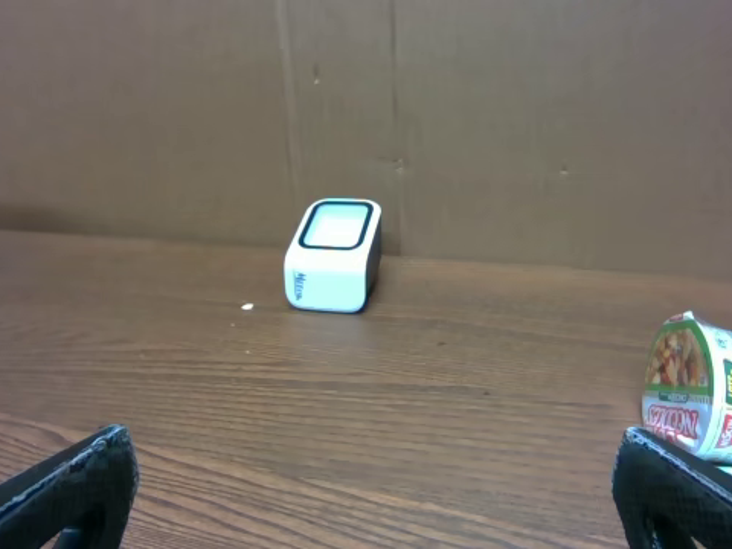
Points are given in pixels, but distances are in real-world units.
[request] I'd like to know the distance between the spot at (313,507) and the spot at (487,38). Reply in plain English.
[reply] The distance from the spot at (313,507) to the spot at (487,38) is 473 millimeters.
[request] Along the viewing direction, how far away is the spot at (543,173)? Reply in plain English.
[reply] The distance between the lens and the spot at (543,173) is 555 millimeters.
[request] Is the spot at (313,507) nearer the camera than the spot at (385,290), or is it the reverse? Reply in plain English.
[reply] Out of the spot at (313,507) and the spot at (385,290), closest to the camera is the spot at (313,507).
